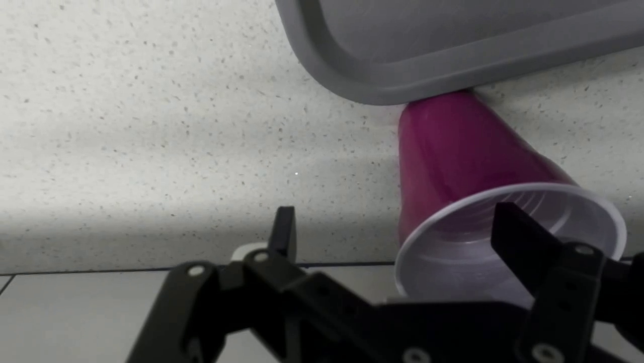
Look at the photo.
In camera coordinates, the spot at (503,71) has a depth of 20.8 centimetres.
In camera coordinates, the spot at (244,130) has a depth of 25.4 centimetres.
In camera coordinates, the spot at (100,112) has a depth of 24.6 centimetres.
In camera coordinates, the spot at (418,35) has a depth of 21.0 centimetres.
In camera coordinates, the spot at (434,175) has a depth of 15.9 centimetres.
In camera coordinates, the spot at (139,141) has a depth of 26.1 centimetres.
